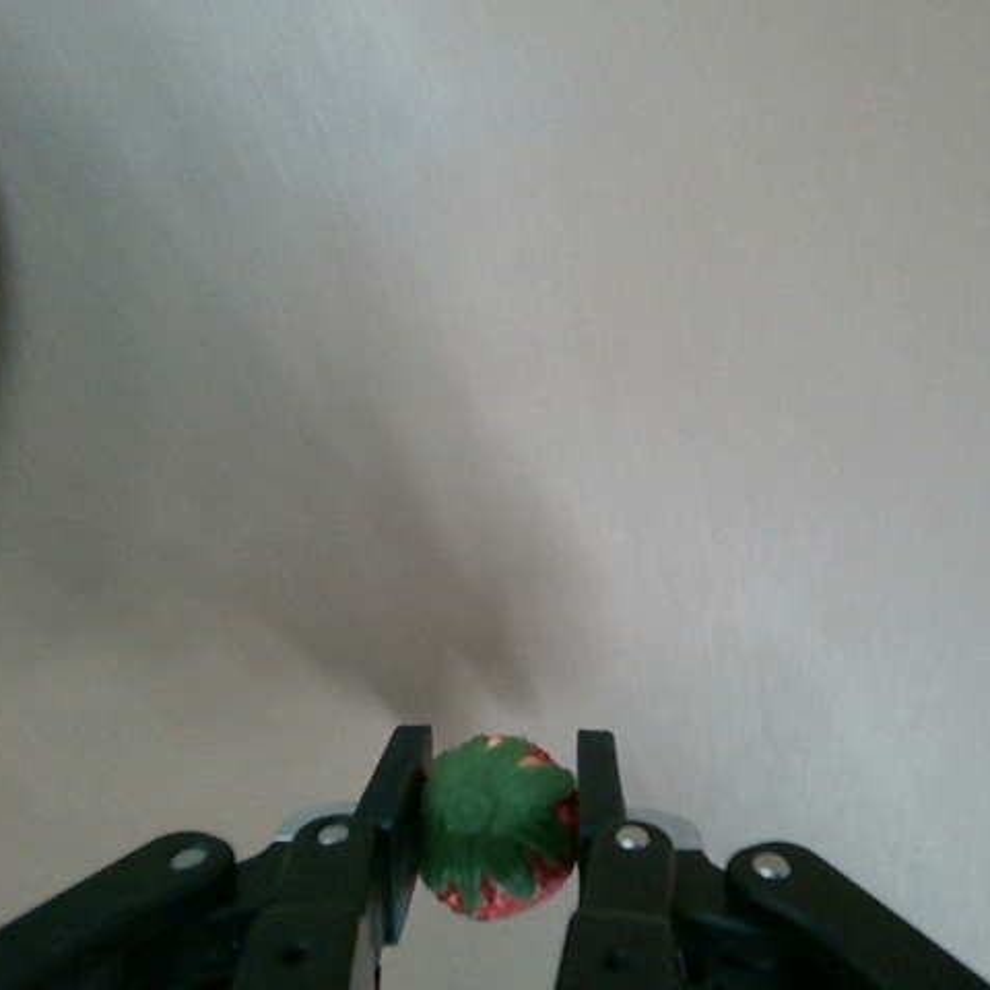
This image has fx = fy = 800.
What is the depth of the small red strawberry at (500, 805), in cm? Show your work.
Real size ≈ 2.9 cm
Edge pixels: (496, 919), (503, 738)
Size in the image = sqrt((503 - 496)^2 + (919 - 738)^2) = 181 px
Distance from the camera = focal length * real size / size in the image = 800 * 2.9 / 181 = 12.8 cm
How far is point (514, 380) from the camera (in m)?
0.18
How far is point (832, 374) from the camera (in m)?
0.19
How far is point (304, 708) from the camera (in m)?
0.19
